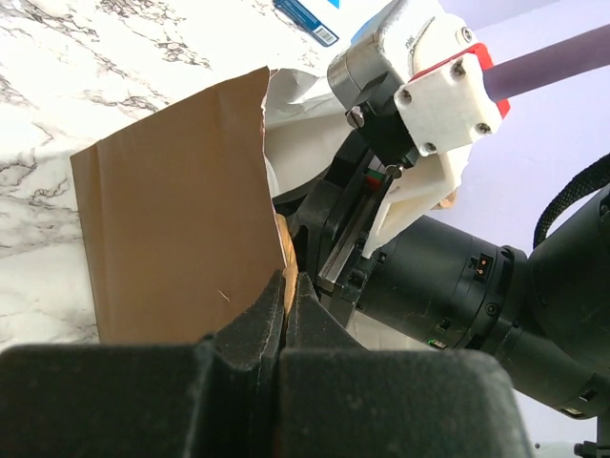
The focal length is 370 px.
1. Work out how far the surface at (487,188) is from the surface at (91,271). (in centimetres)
75.0 cm
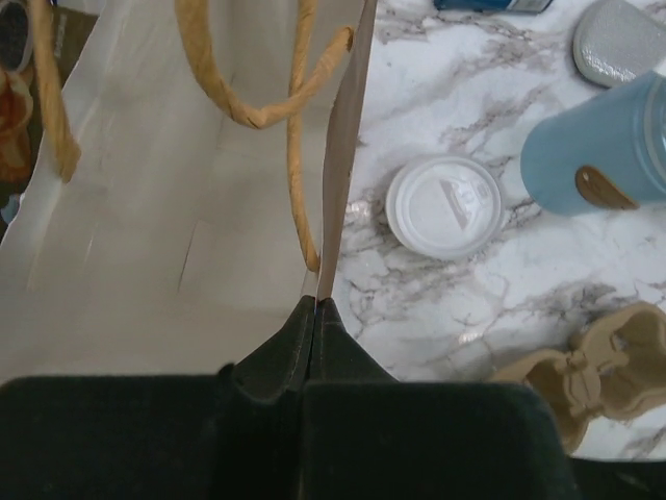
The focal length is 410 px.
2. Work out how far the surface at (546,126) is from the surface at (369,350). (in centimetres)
27.8 cm
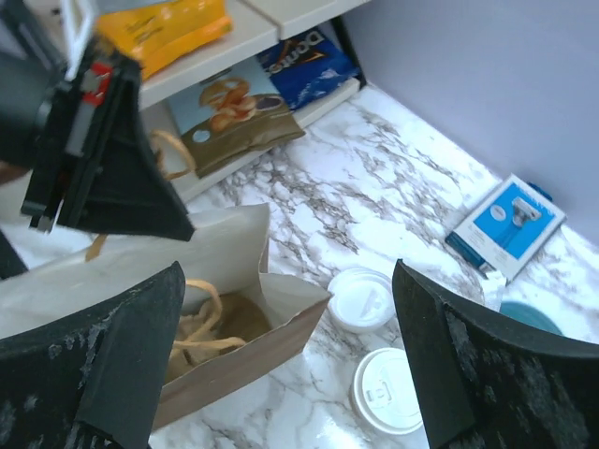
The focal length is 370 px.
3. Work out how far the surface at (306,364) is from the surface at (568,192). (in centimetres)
52.8 cm
